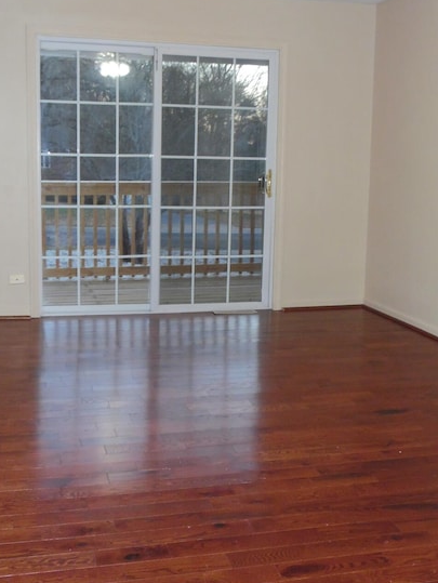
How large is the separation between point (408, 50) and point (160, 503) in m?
3.87

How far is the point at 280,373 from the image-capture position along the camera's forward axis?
12.6 ft

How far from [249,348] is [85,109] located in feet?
7.15

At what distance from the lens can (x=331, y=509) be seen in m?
2.40

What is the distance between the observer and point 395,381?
12.4 ft

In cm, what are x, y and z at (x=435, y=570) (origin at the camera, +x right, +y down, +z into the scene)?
(67, 86, 210)

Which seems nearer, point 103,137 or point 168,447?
point 168,447

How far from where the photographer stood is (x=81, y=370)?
147 inches

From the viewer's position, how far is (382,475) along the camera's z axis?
2.67m

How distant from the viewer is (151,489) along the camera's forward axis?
8.10ft

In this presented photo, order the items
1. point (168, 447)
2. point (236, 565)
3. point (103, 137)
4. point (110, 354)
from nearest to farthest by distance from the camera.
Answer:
point (236, 565) < point (168, 447) < point (110, 354) < point (103, 137)

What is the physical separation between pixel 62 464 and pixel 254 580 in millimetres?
984

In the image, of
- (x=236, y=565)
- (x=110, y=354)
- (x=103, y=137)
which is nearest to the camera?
(x=236, y=565)

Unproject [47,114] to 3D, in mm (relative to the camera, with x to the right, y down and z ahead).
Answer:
(-1299, -1339, 4658)

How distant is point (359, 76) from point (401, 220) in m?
1.27

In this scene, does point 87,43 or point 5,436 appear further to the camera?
point 87,43

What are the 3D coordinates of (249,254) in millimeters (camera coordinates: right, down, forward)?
(249, -310, 5315)

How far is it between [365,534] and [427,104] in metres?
3.32

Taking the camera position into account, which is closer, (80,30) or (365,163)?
(80,30)

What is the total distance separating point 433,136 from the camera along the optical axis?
453 centimetres

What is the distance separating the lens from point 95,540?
2144 millimetres

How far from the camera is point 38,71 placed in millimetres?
4519

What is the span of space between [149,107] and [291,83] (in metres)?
1.17
